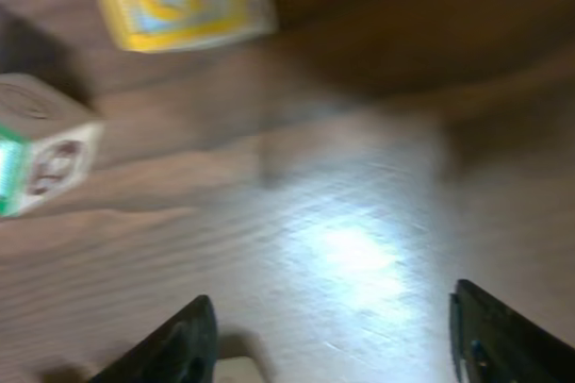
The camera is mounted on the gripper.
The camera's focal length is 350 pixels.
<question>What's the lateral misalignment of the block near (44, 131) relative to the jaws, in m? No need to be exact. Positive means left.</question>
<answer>0.08</answer>
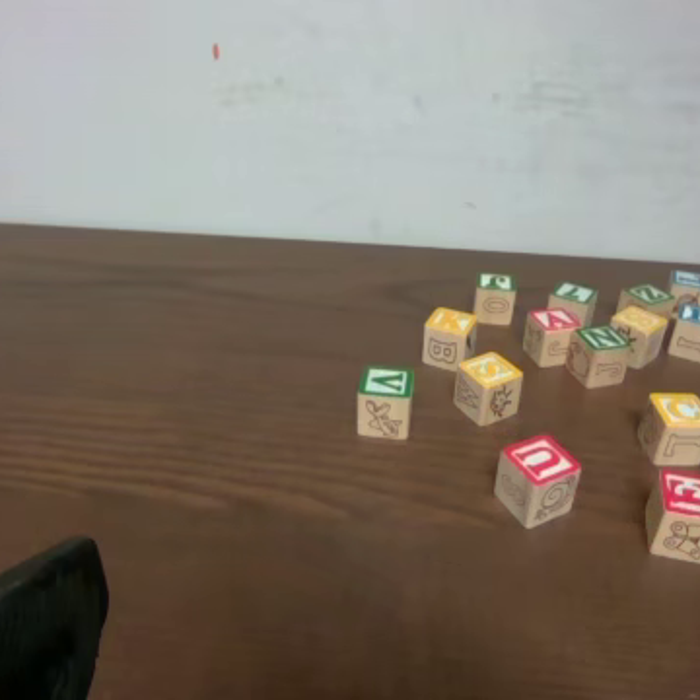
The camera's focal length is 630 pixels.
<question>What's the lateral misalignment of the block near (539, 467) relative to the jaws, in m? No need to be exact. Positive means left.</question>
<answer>-0.07</answer>
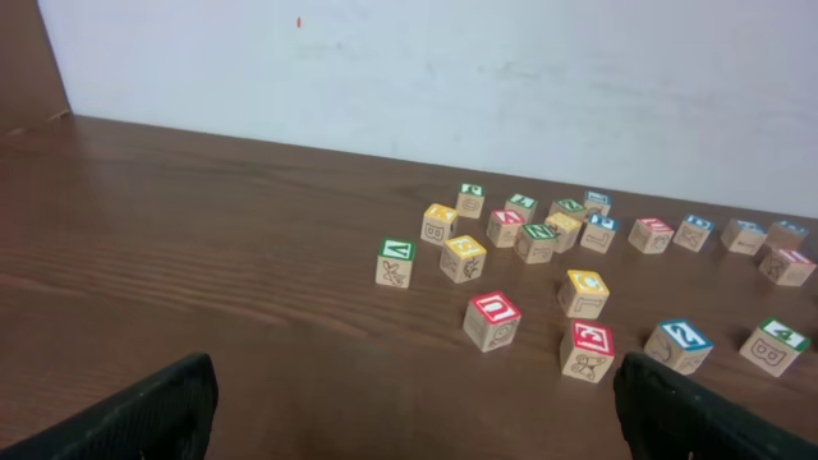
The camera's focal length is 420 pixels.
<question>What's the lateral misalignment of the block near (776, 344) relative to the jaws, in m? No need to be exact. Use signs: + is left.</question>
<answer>-0.29</answer>
